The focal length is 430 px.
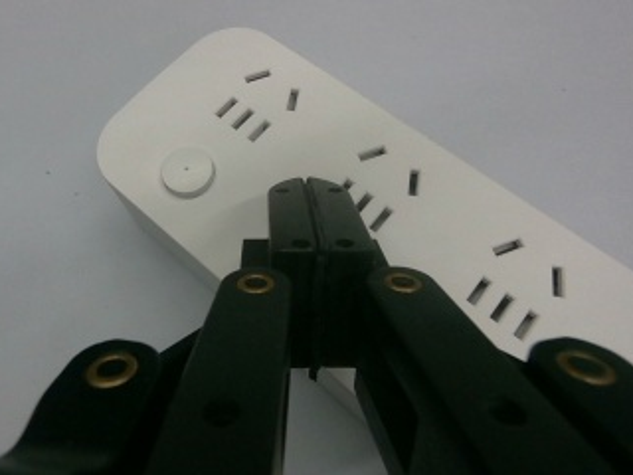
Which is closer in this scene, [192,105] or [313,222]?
[313,222]

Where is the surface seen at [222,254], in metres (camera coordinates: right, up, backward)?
(-0.024, -0.004, -0.107)

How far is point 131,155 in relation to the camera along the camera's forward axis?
11.5 cm

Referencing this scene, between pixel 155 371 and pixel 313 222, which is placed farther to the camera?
pixel 313 222

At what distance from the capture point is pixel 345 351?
0.283 ft

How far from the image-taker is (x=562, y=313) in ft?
0.351

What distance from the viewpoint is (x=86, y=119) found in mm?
155

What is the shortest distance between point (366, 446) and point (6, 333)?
0.379 ft

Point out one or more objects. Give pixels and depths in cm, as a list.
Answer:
- power strip [408, 198]: 11.5 cm

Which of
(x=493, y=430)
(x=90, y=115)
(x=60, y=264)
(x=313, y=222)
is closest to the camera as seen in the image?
(x=493, y=430)

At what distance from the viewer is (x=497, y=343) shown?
0.104 meters

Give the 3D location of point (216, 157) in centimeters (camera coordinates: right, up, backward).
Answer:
(-2.8, 2.2, -11.7)

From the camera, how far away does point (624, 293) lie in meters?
0.109

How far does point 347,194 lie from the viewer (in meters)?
0.104

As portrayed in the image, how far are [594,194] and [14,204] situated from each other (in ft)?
0.660

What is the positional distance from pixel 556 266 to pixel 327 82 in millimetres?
78

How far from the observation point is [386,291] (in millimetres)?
76

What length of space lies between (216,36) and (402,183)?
0.243 feet
